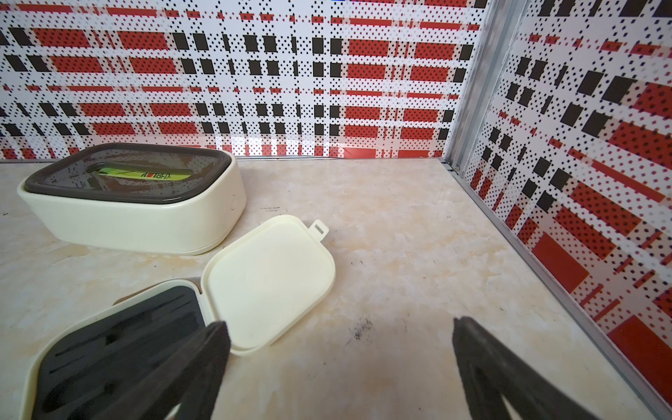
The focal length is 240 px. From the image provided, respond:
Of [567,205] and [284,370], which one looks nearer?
[284,370]

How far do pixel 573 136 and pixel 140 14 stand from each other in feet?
2.036

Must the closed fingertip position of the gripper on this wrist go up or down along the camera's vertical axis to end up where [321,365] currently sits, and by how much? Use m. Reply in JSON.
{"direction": "down", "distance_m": 0.066}

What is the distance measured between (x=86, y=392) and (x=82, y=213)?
15.2 centimetres

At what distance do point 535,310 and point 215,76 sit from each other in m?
0.542

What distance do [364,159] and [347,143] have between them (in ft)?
0.163

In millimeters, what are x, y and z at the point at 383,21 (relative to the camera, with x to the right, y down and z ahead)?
(80, -284, 386)

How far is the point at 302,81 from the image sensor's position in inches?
16.88

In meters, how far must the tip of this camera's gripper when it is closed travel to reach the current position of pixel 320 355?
0.117

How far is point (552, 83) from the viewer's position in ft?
1.030

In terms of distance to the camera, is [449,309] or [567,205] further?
[567,205]

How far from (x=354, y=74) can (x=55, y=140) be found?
1.853 feet

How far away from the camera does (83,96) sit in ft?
1.314

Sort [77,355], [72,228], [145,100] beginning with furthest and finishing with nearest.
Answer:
[145,100], [72,228], [77,355]

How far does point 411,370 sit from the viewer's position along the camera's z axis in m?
0.187

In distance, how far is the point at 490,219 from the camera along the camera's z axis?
14.00 inches

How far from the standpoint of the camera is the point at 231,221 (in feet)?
0.932

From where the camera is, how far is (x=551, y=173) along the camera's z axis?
12.56 inches

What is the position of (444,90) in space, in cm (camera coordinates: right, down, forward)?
(21.0, -20.9, 45.0)

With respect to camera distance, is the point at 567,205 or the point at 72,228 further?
the point at 567,205

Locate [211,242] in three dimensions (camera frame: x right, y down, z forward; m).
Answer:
(-0.136, 0.036, 0.260)

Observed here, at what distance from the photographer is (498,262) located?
0.919 feet

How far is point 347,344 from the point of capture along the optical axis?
0.657ft

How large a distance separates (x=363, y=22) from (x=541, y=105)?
0.290 m

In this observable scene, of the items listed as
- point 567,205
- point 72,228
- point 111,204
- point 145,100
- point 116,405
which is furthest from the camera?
point 145,100

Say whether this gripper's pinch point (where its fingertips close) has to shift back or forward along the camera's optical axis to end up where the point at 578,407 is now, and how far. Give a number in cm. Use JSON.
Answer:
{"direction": "back", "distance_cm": 3.8}

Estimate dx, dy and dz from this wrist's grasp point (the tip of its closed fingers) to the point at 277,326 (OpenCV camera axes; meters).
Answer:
(-0.047, 0.038, 0.093)
